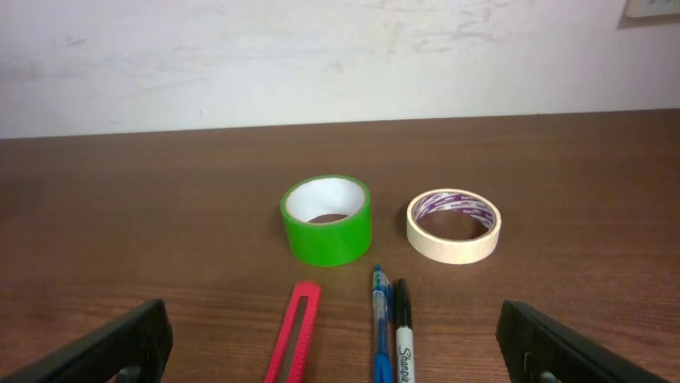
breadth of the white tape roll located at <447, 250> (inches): 3
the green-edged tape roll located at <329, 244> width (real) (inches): 3
